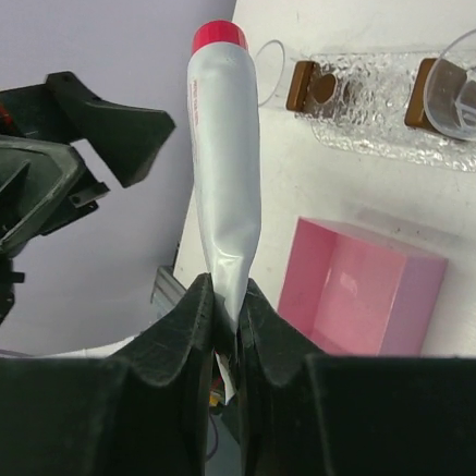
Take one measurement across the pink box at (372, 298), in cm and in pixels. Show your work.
Physical size: about 16.2 cm
Edges: (286, 273), (429, 316)
Size in the image = sqrt((429 - 286)^2 + (316 - 273)^2) = 149 px
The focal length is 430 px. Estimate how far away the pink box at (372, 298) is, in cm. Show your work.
Distance = focal length * physical size / size in the image = 430 * 16.2 / 149 = 46.8 cm
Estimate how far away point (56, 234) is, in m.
0.82
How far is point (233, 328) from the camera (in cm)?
12.0
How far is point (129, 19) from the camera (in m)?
0.76
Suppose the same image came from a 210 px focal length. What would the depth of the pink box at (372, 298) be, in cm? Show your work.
Distance = focal length * physical size / size in the image = 210 * 16.2 / 149 = 22.8 cm
